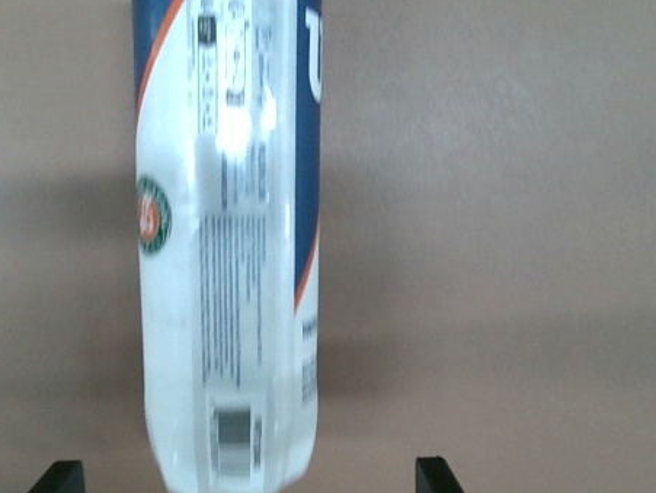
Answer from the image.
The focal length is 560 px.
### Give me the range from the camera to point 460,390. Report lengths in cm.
Roughly 28.6 cm from the viewpoint.

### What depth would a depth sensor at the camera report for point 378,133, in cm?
26.7 cm from the camera.

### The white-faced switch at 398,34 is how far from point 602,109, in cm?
This photo doesn't show any white-faced switch.

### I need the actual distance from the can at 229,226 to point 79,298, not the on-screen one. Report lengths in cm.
~12.8 cm

